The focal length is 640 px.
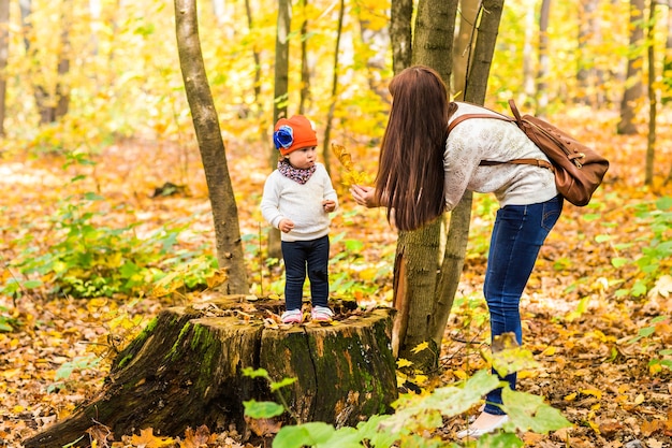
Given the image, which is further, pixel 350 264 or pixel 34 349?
pixel 350 264

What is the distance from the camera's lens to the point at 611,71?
2623 cm

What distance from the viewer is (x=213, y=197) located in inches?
193

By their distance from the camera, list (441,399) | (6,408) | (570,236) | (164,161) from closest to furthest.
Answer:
(441,399) → (6,408) → (570,236) → (164,161)

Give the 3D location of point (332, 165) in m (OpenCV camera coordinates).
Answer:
(-0.07, -1.04, 11.38)

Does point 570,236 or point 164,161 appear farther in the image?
point 164,161

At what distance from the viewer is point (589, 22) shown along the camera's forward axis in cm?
2003

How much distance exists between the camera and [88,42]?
2270cm

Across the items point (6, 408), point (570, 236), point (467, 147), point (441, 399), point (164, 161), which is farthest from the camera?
point (164, 161)

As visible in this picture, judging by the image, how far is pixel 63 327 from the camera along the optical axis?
595 cm

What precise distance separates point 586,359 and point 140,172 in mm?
10806

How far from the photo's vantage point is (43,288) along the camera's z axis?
701 centimetres

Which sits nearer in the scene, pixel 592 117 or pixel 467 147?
pixel 467 147

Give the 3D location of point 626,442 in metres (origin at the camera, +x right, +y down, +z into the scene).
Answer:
(1.53, 1.15, 3.35)

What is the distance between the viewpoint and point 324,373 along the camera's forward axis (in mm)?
3281

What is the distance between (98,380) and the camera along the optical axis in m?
4.67

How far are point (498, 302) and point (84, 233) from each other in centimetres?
495

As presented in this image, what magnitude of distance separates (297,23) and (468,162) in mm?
4628

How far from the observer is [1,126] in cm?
1789

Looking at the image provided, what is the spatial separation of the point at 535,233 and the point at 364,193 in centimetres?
88

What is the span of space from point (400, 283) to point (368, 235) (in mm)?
4322

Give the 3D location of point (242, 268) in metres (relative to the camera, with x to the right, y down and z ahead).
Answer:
(-0.76, 0.35, 5.11)

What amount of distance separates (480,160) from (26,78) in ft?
66.9
